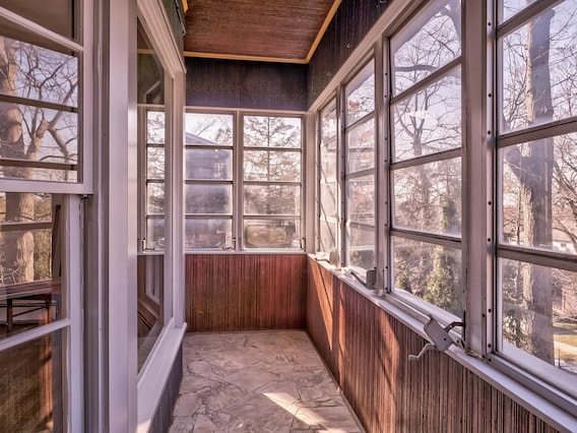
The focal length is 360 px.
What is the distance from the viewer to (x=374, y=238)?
2.21 m

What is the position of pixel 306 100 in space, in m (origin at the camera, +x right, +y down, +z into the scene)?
(0.20, -1.27, 3.97)

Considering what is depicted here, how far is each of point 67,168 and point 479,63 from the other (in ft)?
4.54

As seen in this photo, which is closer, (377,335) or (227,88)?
(377,335)

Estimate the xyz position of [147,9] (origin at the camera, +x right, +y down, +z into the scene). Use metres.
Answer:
(-0.72, -1.06, 1.86)

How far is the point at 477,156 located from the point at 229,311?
3.22m

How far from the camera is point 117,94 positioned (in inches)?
49.5

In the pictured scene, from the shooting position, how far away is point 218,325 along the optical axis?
391 centimetres

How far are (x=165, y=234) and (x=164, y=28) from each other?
1310 millimetres

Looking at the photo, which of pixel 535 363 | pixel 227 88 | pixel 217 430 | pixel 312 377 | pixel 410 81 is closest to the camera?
pixel 535 363

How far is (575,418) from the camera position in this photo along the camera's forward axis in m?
0.89

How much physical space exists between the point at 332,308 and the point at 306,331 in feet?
3.62

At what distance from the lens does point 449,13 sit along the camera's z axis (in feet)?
4.89

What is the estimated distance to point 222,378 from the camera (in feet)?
9.38

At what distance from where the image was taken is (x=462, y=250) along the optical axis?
4.36 feet

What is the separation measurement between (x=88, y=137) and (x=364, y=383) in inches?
77.5

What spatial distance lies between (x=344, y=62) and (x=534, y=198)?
1868 mm

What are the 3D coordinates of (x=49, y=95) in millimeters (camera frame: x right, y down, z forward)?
(-669, -339, 1021)

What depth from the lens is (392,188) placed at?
1.98 metres

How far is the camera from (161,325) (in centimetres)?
247

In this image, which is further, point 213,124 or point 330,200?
point 213,124

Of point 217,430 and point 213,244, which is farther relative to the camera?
point 213,244

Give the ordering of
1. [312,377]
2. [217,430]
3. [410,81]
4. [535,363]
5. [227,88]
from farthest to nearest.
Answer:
[227,88], [312,377], [217,430], [410,81], [535,363]
